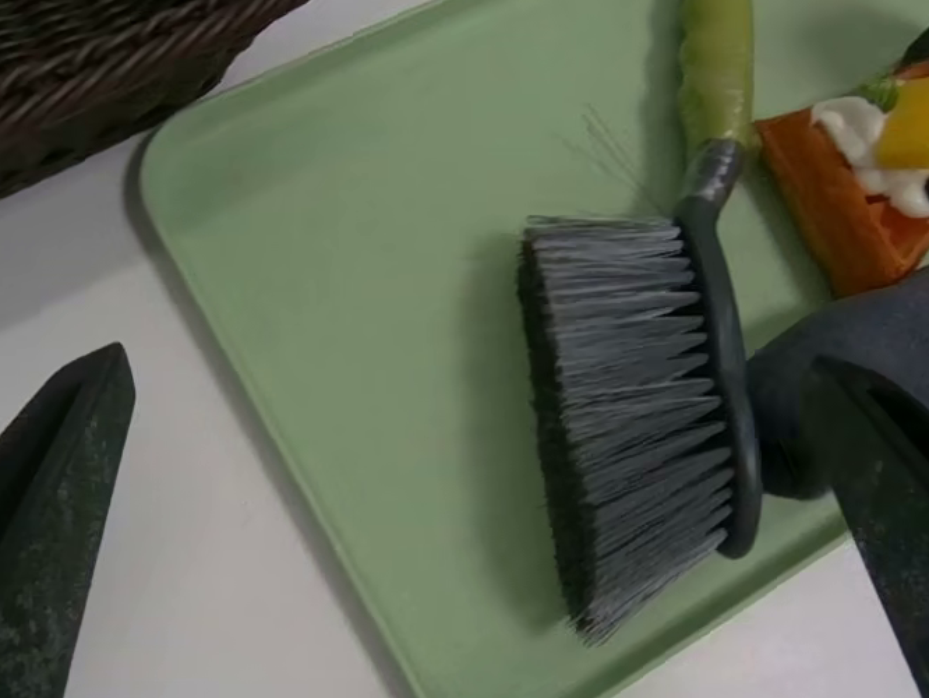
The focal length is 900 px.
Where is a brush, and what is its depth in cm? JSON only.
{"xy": [629, 312], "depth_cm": 31.5}
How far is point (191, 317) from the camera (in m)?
0.344
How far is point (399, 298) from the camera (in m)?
0.352
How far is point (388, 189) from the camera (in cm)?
36.2
